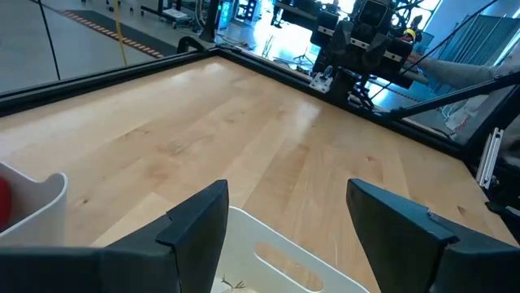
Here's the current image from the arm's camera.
Prompt: Checking alignment with the red fruit: does the arm go left or right?
Response: With the gripper as reference, the red fruit sits to the left.

Prompt: How far forward until the jaws are level with the red fruit? Round it.
Response: The gripper's remaining advance to be level with the red fruit is 8 centimetres.

